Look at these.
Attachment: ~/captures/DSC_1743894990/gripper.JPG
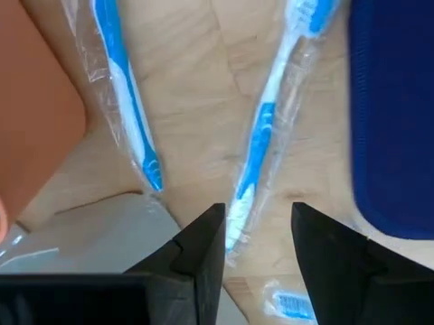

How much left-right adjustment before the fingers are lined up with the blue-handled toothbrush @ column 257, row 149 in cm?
right: 0.5 centimeters
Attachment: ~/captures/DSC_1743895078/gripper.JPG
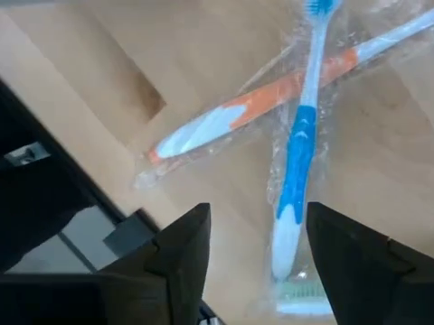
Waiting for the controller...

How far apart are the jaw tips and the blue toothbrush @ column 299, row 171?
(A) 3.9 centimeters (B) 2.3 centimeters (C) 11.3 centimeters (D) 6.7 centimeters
(A) 3.9 centimeters
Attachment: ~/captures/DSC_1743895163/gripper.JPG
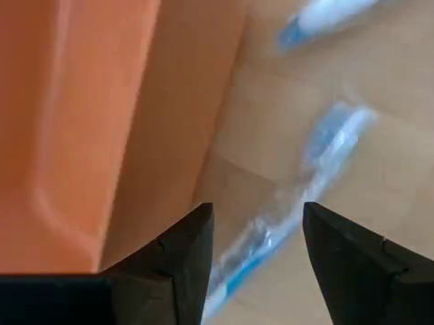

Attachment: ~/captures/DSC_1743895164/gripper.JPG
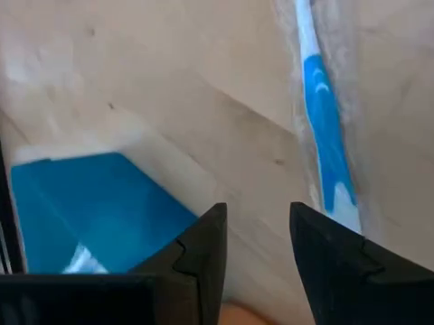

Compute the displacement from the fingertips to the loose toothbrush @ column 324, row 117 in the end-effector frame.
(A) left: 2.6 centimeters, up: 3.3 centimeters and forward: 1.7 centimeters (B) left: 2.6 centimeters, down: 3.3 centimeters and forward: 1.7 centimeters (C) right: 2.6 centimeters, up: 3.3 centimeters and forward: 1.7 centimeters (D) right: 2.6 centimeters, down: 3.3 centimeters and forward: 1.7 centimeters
(C) right: 2.6 centimeters, up: 3.3 centimeters and forward: 1.7 centimeters
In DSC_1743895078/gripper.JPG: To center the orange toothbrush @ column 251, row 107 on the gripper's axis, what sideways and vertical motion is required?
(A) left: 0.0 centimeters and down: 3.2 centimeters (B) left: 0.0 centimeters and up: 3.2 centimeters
(B) left: 0.0 centimeters and up: 3.2 centimeters
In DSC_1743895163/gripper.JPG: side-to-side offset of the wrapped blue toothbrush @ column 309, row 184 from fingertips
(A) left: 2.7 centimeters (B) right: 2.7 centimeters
(B) right: 2.7 centimeters
